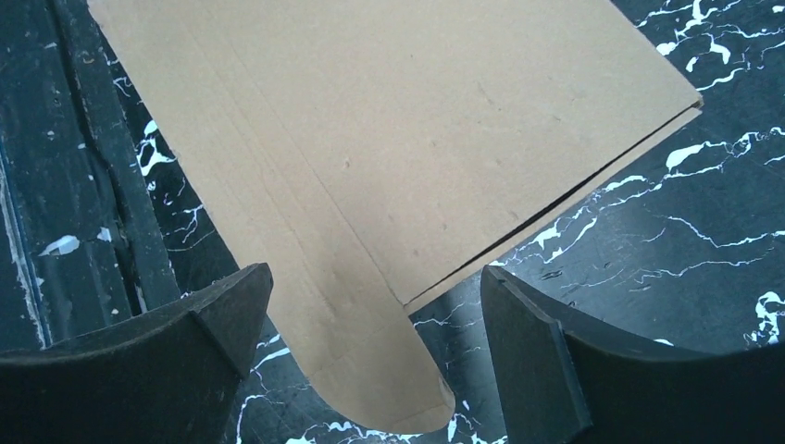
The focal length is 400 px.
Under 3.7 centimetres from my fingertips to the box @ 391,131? No
